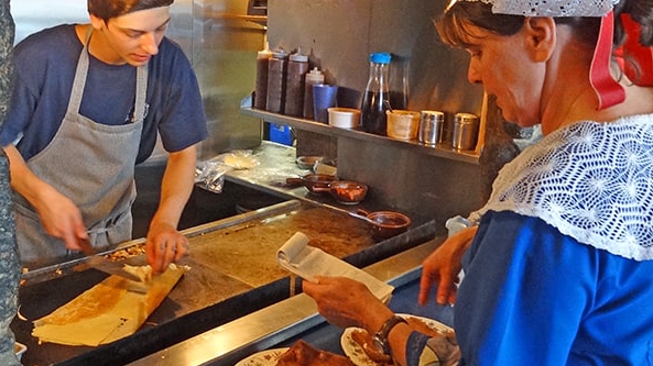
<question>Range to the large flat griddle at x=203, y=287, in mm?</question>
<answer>2036 mm.</answer>
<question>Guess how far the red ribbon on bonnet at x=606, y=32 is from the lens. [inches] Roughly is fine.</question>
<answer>52 in.</answer>
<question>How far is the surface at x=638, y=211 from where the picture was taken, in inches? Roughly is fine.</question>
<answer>49 in.</answer>
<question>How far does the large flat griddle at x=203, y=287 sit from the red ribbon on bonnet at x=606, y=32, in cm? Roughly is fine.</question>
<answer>109 cm.</answer>
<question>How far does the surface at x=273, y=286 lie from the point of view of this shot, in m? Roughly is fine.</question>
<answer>2.06 m.</answer>
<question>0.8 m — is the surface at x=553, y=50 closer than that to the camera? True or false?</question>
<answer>False.</answer>
